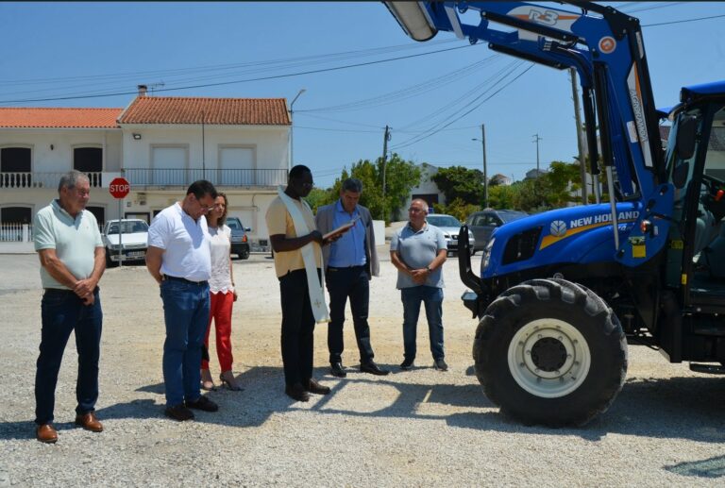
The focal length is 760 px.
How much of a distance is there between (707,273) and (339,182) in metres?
46.6

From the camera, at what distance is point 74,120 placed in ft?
147

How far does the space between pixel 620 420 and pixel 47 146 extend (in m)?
43.2

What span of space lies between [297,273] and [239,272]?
46.3 ft

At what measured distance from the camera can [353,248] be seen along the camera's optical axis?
792 cm

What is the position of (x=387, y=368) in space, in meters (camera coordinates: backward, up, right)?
(-8.31, -1.36, 0.27)

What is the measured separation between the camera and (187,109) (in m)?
44.9

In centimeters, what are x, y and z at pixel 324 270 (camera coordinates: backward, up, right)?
(-772, -27, -39)

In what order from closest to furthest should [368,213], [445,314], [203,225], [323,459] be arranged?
[323,459], [203,225], [368,213], [445,314]

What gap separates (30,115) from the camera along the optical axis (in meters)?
45.4

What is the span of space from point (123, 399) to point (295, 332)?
164 cm

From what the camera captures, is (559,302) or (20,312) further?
(20,312)

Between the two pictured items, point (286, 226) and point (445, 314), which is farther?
point (445, 314)

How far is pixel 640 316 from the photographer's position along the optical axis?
6.55 metres

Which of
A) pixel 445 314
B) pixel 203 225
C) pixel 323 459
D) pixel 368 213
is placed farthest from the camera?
pixel 445 314

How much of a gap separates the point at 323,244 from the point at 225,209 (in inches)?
41.2

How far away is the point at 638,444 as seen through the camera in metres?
5.57

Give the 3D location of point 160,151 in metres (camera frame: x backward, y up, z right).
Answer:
(-43.25, 5.24, -11.42)

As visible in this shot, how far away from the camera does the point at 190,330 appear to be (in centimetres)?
636

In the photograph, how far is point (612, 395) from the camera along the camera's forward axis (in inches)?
234

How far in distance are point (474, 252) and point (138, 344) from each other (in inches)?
692

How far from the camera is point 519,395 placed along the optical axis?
6.12 metres

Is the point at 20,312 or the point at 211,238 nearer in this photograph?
the point at 211,238
